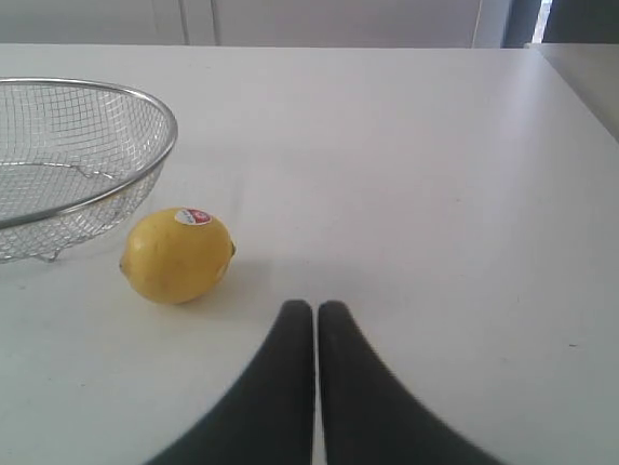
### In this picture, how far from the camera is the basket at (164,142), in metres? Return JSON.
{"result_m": 0.390}

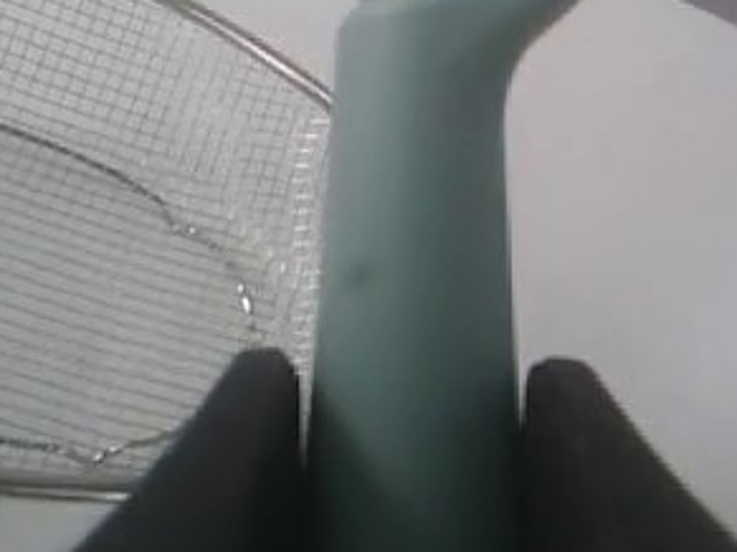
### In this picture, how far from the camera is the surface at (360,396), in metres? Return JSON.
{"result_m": 0.107}

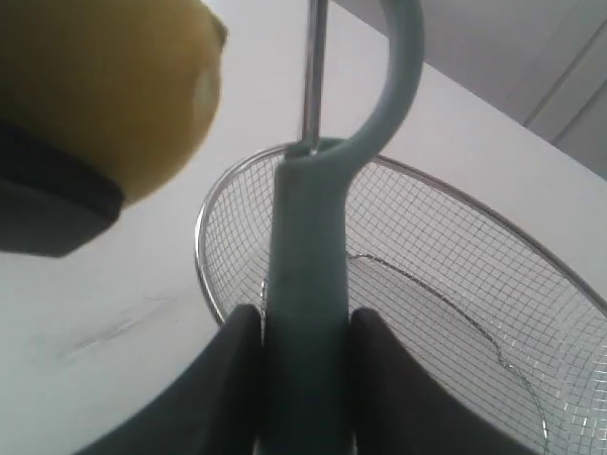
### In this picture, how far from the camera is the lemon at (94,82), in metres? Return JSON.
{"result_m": 0.090}

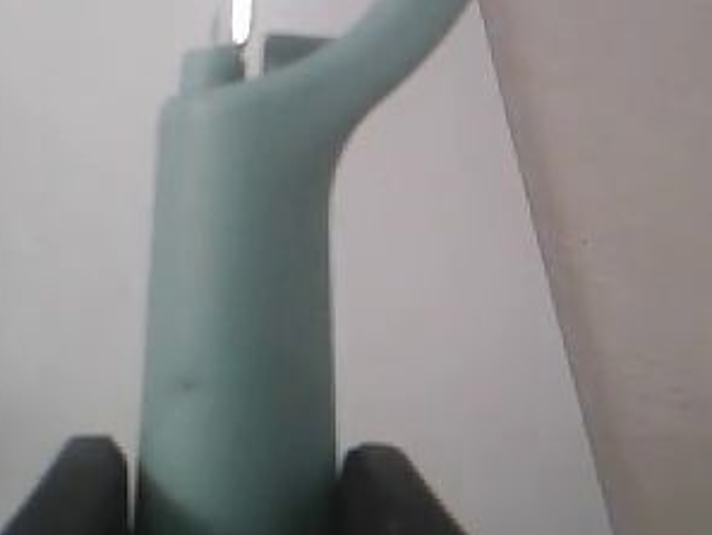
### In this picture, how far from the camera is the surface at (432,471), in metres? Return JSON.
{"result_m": 0.495}

